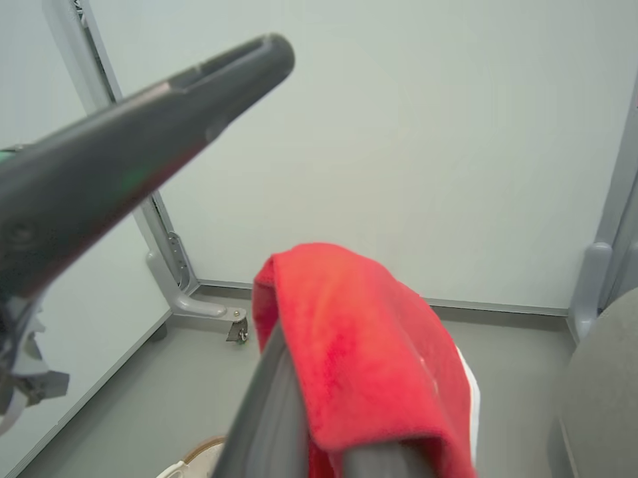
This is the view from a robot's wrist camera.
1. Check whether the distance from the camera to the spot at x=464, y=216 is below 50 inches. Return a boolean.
True
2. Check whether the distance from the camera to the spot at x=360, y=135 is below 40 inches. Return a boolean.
True
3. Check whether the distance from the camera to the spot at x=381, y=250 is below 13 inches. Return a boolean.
False
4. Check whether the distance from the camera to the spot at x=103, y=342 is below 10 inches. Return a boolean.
False
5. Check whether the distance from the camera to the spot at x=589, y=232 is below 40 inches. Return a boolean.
True
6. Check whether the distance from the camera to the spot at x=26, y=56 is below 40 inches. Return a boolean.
True
